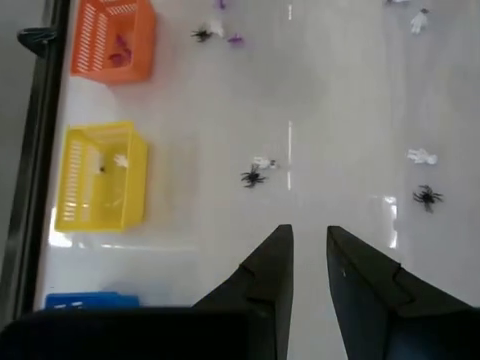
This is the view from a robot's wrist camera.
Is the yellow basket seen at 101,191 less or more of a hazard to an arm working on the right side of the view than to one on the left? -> Less
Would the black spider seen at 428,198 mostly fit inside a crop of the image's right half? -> Yes
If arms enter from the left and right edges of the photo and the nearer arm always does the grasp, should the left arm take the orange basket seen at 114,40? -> Yes
